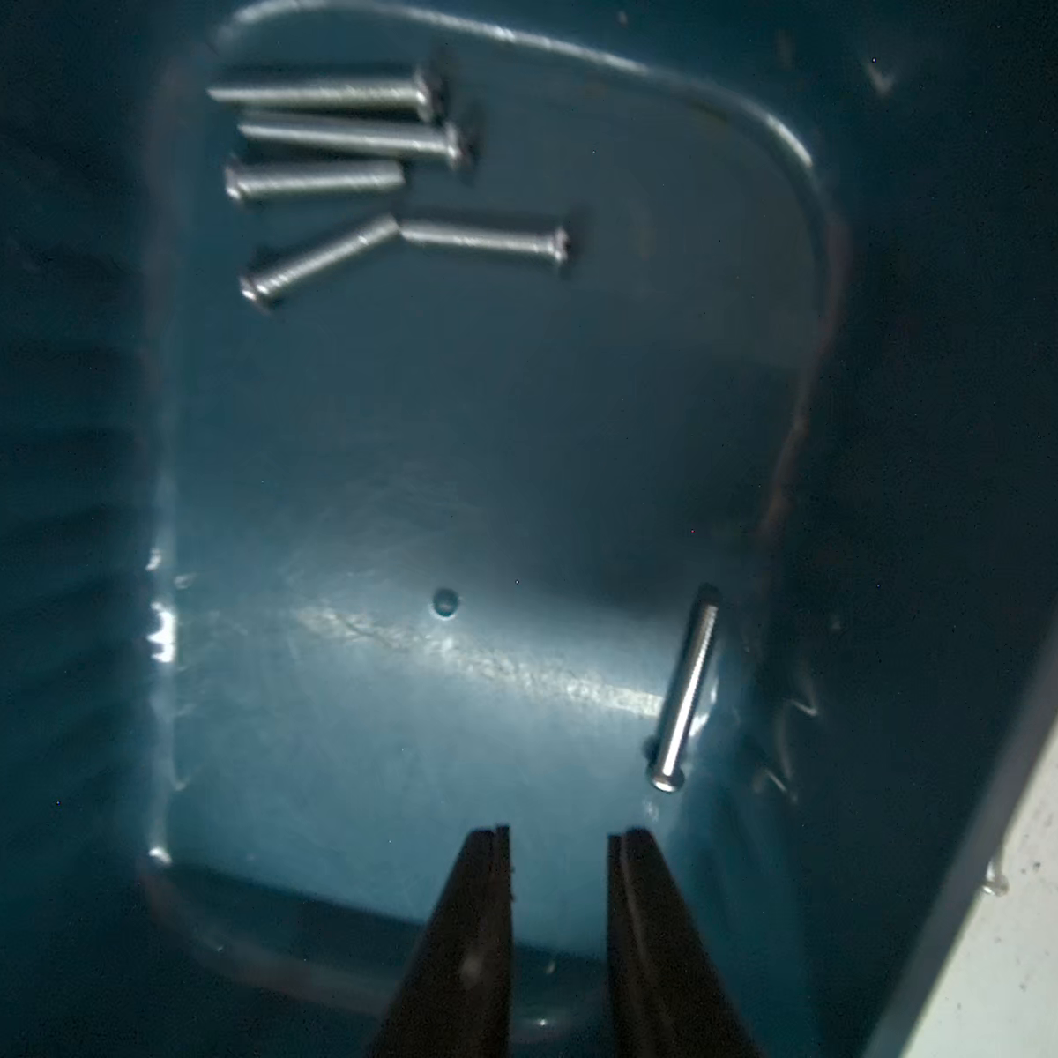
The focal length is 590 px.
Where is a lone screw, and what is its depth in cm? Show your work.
Position in the image: (685, 697)
Edges: (662, 790), (710, 588)
Size in pixels = √((710 − 662)² + (790 − 588)²) = 208 px
Actual size ≈ 5.0 cm
Distance = focal length × actual size ÷ size in pixels = 590 × 5.0 ÷ 208 = 14.2 cm
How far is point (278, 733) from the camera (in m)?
0.15
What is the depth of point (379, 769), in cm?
15.0
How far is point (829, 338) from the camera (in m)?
0.12
